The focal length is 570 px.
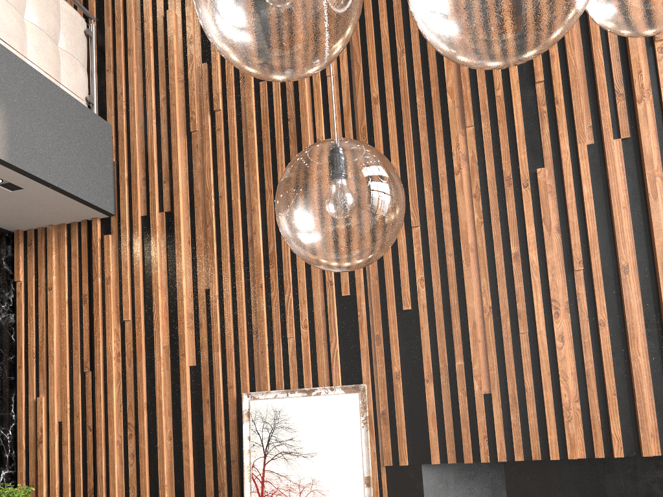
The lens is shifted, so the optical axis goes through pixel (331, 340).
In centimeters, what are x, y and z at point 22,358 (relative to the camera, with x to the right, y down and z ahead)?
(-201, 12, 370)

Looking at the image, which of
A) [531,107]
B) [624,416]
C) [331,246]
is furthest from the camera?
[531,107]

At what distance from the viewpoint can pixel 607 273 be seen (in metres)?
2.89

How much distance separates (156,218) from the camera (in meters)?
3.53

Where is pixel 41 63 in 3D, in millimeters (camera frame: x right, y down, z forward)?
(-1642, -1570, 3204)

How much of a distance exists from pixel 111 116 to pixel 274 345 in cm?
189

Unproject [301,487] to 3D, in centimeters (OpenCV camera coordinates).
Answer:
(-16, 80, 309)

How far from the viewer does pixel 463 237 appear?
305 cm

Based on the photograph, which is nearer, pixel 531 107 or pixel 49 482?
pixel 531 107

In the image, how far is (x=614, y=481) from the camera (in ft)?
10.5

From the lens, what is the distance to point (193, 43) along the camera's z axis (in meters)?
3.59

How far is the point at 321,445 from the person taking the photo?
3.11 m

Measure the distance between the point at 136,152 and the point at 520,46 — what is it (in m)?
3.38

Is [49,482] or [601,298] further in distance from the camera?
[49,482]

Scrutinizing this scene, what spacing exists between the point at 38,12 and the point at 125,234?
4.27 ft

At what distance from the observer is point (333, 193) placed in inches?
36.4

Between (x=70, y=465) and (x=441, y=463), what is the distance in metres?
2.29

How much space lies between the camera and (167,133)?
359cm

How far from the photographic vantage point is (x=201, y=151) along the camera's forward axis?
3.51m

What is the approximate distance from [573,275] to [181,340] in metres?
2.23

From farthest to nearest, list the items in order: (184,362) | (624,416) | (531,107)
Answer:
(184,362), (531,107), (624,416)

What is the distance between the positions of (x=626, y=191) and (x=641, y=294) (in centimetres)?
54

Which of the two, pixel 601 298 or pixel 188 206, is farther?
pixel 188 206
